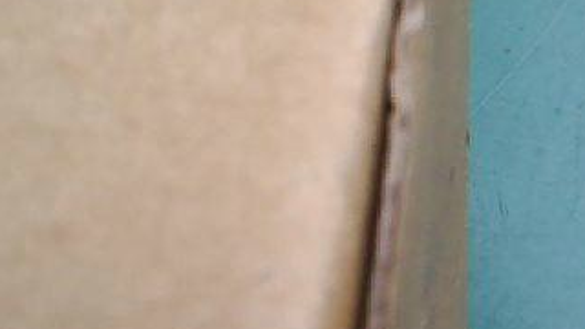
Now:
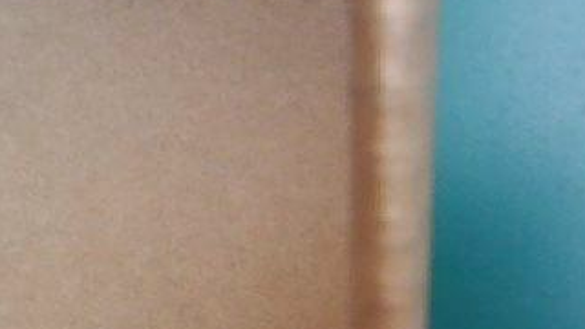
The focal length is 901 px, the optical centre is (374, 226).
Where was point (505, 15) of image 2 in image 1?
out of view
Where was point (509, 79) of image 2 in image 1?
out of view
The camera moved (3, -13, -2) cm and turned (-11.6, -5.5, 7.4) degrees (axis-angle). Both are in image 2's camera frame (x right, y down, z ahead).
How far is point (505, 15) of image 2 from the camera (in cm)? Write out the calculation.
In image 1: out of view, so can't triangulate
Depth ≈ 30.3 cm
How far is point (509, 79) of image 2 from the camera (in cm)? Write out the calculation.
In image 1: out of view, so can't triangulate
Depth ≈ 30.1 cm
